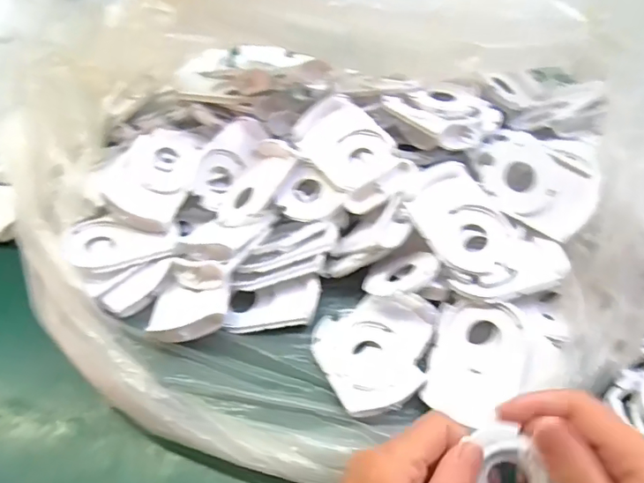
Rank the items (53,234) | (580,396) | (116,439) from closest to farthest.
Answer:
(580,396), (116,439), (53,234)

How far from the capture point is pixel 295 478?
29.5 centimetres

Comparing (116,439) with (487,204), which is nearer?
(116,439)

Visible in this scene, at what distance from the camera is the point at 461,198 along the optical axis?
37.2 centimetres

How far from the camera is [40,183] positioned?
0.391 metres

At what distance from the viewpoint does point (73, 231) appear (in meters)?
0.392

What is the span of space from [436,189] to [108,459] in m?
0.289

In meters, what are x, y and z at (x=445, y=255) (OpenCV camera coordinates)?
(0.088, 0.010, 0.355)

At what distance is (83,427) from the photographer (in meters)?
0.330

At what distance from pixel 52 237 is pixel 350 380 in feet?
0.778

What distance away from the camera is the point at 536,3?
15.59 inches

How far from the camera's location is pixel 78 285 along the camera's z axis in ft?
1.146

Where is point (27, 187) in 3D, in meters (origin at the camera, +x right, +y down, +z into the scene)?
(-0.225, -0.042, 0.384)

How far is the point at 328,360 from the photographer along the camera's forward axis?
1.155 ft

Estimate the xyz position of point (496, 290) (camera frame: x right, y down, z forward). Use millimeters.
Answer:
(121, 34, 347)

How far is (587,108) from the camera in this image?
0.426 metres

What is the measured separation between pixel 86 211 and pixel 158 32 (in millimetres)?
159

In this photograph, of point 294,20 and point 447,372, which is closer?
point 447,372

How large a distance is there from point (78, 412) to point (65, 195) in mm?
170

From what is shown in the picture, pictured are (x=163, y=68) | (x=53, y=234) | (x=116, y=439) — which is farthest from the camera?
(x=163, y=68)

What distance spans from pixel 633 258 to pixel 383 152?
0.630 ft

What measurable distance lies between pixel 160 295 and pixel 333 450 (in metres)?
0.179
